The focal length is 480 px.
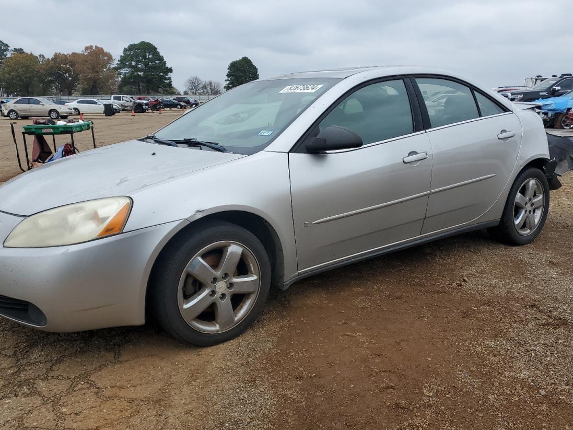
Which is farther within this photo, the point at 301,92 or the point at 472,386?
the point at 301,92

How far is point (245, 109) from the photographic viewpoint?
3.50 m

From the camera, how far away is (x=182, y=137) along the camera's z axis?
348cm

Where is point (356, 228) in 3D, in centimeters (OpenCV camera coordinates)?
(45, 8, 313)

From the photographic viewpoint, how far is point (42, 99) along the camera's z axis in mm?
34741

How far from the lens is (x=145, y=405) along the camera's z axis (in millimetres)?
2211

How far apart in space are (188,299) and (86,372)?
2.03ft

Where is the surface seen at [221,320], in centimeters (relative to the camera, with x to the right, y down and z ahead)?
(-36, 58, 266)

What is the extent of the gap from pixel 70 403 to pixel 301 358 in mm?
1133

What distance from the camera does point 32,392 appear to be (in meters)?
2.28

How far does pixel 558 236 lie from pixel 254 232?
3264 mm

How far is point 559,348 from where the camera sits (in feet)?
8.79

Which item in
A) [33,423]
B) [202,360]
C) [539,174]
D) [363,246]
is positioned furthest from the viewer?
[539,174]

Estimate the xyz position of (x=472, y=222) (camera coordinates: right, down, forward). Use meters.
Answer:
(1.48, 0.06, 3.89)

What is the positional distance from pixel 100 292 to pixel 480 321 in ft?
7.21

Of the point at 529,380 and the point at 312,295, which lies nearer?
the point at 529,380

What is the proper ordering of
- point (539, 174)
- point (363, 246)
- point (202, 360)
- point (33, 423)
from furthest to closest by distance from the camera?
point (539, 174)
point (363, 246)
point (202, 360)
point (33, 423)

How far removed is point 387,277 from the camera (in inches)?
143

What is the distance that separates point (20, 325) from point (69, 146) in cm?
447

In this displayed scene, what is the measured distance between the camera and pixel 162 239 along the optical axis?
2390 millimetres

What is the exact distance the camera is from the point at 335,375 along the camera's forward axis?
7.97 feet

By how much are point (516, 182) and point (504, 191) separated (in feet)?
0.60
